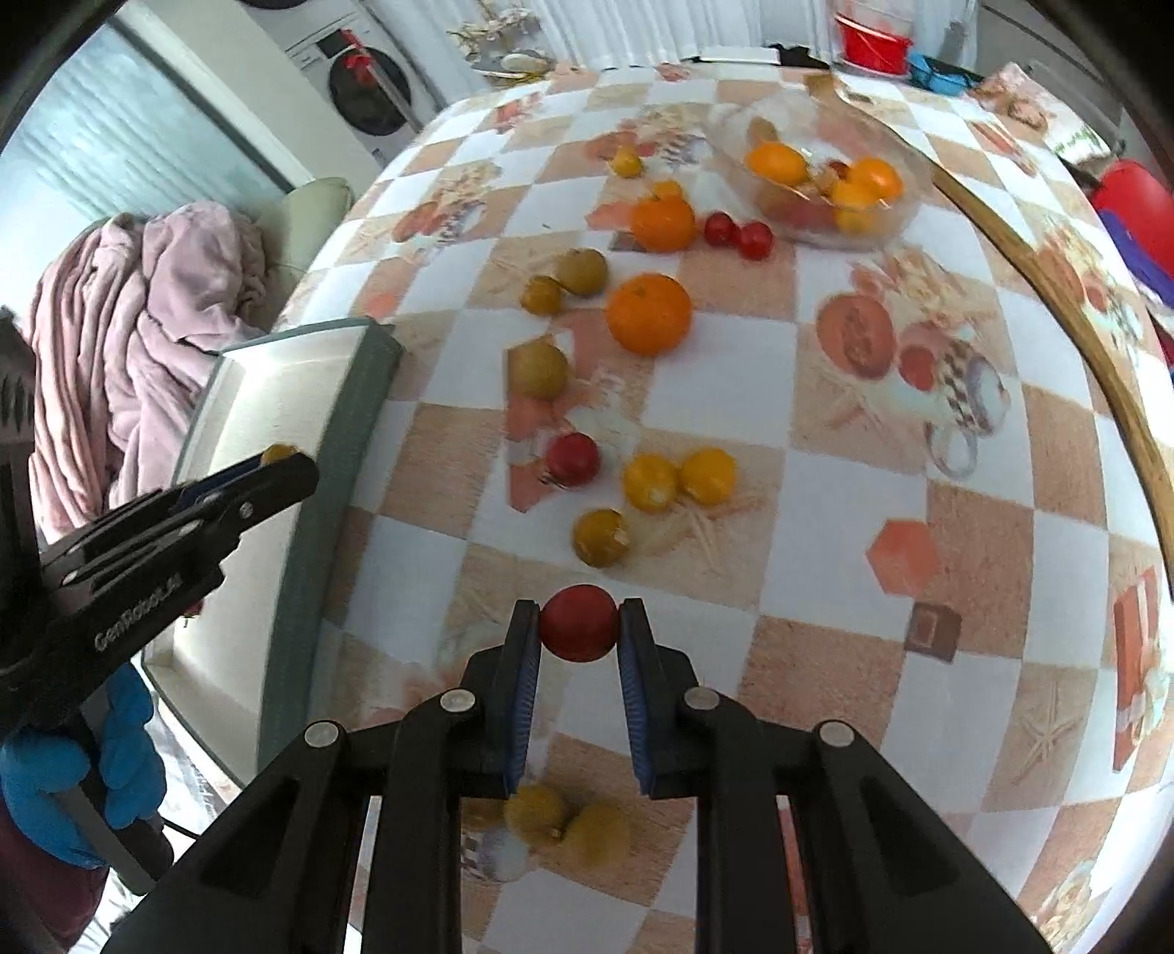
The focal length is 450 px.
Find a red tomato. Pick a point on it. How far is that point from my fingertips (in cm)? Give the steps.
Where the fingertips would meet: at (579, 625), depth ≈ 12.9 cm
Red tomato: at (579, 621), depth ≈ 11.1 cm
Forward = object depth − fingertip depth = 11.1 − 12.9 = -1.8 cm
Right of the fingertips ≈ 0.0 cm
Down from the fingertips ≈ -0.6 cm
Total distance = √(forward² + right² + down²) = √((-1.8)² + 0.0² + (-0.6)²) = 1.9 cm
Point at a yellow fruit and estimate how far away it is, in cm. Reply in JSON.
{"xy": [276, 452], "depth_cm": 15.7}
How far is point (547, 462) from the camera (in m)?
0.18
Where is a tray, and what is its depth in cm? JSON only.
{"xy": [293, 381], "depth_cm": 28.7}
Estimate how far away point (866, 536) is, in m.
0.15
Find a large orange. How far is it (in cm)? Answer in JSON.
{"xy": [649, 314], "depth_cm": 17.7}
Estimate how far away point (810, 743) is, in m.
0.06
